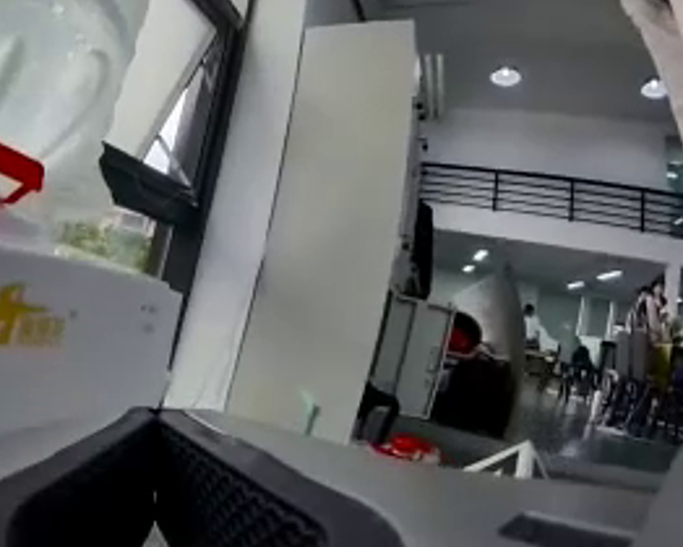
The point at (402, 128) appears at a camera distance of 128 cm.
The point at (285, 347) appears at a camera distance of 129 cm.
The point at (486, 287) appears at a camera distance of 308 cm.
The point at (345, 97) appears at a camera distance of 133 cm.
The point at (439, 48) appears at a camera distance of 259 cm.
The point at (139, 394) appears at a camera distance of 24 cm.
